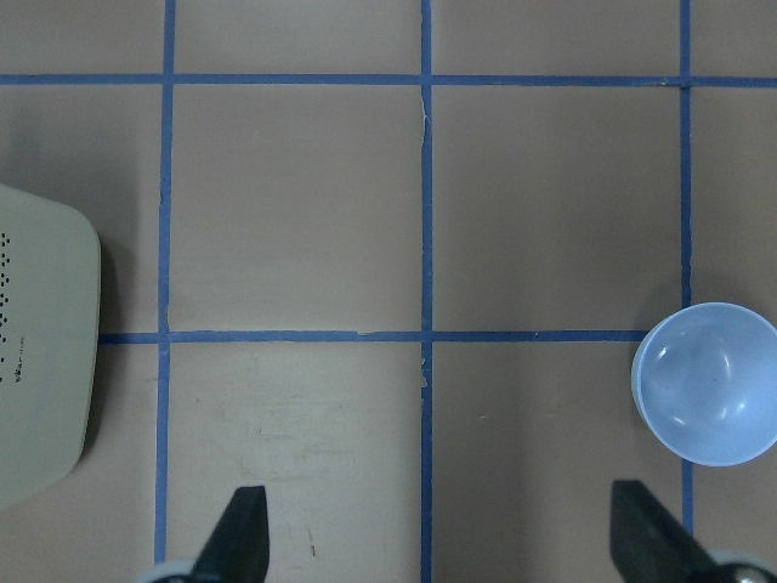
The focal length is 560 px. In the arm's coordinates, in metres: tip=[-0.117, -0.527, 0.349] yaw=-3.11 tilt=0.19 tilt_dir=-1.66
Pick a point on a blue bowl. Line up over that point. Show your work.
Blue bowl: pixel (705, 364)
Where the gripper would land: (400, 385)
Offset right in the picture ≈ 0.280 m
Offset up in the picture ≈ 0.013 m
Picture right, in the arm's axes = (cos(yaw), sin(yaw)) = (cos(-3.11), sin(-3.11)) = (-1.000, -0.032)
Picture up, in the arm's axes = (-sin(yaw), cos(yaw)) = (0.032, -1.000)
Move = offset right × picture right + offset up × picture up = 0.280 × (-1.000, -0.032) + 0.013 × (0.032, -1.000) = (-0.280, -0.022) m
Goal = tip + move = (-0.117, -0.527) + (-0.280, -0.022) = (-0.397, -0.549) m
Length of the move = √((-0.280)² + (-0.022)²) = 0.281 m
Lined up before moving (within 0.02 m)? 0.281 ≥ 0.02, so no
